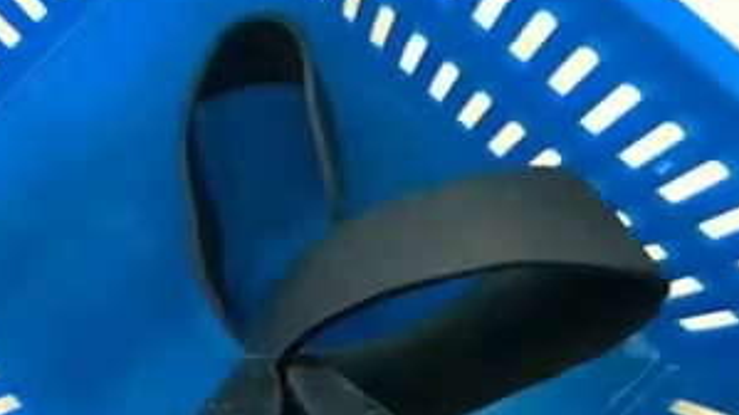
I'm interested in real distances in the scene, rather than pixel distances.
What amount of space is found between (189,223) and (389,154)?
3.9 centimetres

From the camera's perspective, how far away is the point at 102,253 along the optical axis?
0.475 ft

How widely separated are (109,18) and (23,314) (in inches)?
2.35

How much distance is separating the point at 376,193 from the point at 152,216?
0.042 m

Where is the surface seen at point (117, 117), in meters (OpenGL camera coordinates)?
(-0.048, 0.018, -0.149)

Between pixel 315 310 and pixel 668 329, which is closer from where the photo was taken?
pixel 315 310

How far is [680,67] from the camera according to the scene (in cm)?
9.9

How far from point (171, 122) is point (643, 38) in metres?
0.084

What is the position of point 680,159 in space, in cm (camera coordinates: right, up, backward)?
(3.8, 0.6, -11.0)

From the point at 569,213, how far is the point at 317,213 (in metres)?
0.052

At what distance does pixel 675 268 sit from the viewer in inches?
5.09

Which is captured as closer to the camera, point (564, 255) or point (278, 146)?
point (564, 255)

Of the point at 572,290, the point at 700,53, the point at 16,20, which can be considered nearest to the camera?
the point at 700,53

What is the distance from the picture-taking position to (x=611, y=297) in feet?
0.381

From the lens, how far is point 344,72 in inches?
5.96

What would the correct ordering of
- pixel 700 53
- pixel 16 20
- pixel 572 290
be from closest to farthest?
pixel 700 53, pixel 572 290, pixel 16 20

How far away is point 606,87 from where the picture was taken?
110 mm

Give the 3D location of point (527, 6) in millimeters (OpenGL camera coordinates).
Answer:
(19, 26, -110)

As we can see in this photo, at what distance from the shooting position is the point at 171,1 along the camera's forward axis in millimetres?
152

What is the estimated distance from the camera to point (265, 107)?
150 millimetres

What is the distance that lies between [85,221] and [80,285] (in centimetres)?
1.2

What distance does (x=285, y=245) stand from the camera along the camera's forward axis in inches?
5.76

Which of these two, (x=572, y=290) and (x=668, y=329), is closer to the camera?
(x=572, y=290)
